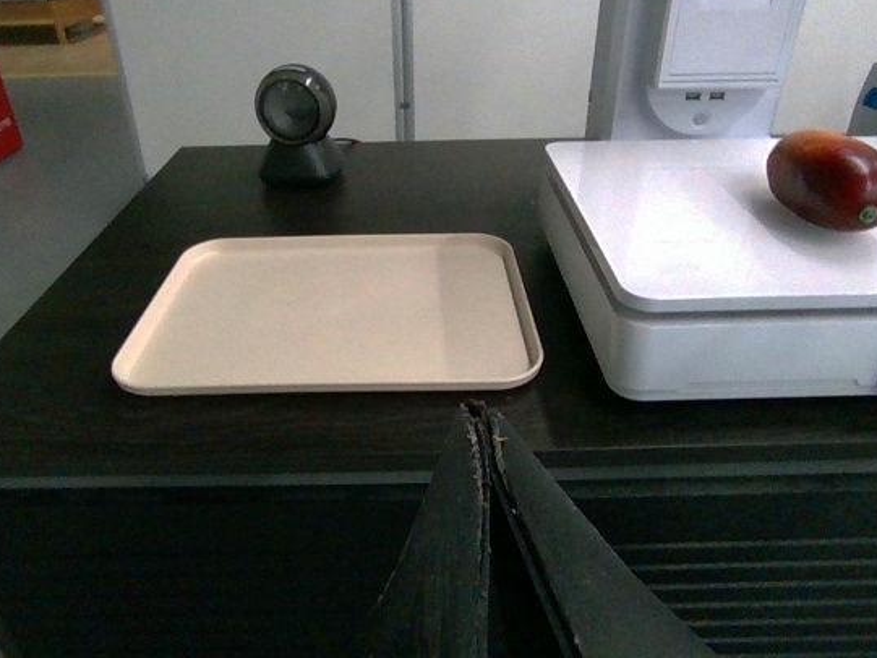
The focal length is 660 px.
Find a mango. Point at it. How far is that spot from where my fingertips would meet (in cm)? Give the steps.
Where the fingertips would meet: pixel (476, 431), depth: about 10.0 cm
Mango: pixel (834, 179), depth: about 41.1 cm
Forward = object depth - fingertip depth = 41.1 - 10.0 = 31.1 cm
Right of the fingertips: about 25.3 cm
Down from the fingertips: about -8.9 cm
Distance = sqrt(forward^2 + right^2 + down^2) = sqrt(31.1^2 + 25.3^2 + (-8.9)^2) = 41.1 cm
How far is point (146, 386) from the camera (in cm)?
43.6
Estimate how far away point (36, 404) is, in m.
0.439
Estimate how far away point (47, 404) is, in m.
0.439
